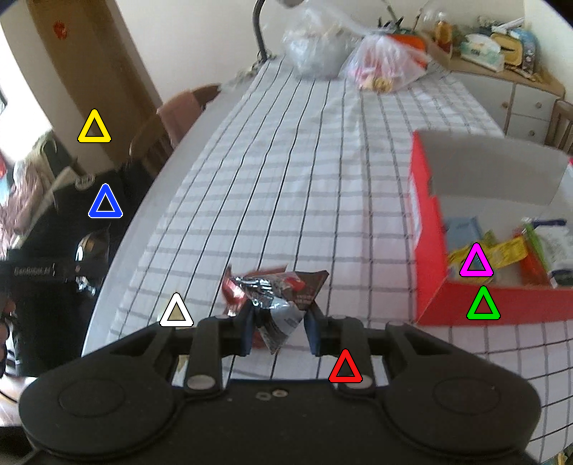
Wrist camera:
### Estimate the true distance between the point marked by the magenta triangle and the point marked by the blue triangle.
35 inches

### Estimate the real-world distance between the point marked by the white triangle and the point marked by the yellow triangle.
89 inches

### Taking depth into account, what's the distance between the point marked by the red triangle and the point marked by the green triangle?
8 inches

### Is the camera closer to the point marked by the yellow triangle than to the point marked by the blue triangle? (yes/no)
no

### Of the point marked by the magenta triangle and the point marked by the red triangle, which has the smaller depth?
the point marked by the red triangle

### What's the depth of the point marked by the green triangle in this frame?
7 inches

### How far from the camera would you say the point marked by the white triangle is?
11 inches

